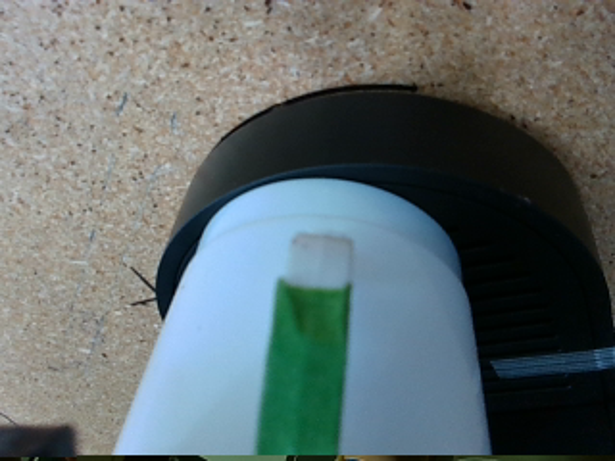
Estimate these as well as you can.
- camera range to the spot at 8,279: 21.4 centimetres
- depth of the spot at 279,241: 11.4 centimetres
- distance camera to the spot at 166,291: 15.7 centimetres
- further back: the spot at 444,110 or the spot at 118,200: the spot at 118,200
